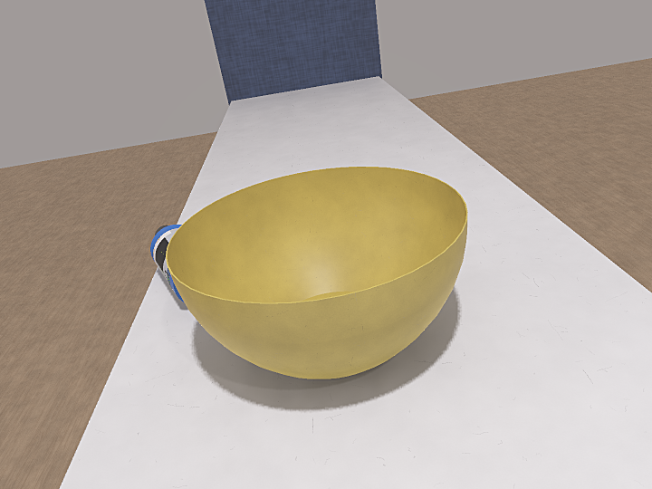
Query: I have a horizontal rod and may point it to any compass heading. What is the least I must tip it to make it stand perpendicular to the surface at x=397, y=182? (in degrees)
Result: 4
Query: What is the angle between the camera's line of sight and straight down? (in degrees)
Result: 63
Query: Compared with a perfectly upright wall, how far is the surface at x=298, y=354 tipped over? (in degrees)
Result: 18
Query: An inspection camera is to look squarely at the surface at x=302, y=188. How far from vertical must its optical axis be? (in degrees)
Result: 84
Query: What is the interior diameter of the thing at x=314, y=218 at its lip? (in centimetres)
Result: 25.3
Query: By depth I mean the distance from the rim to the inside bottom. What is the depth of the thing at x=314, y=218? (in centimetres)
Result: 12.1
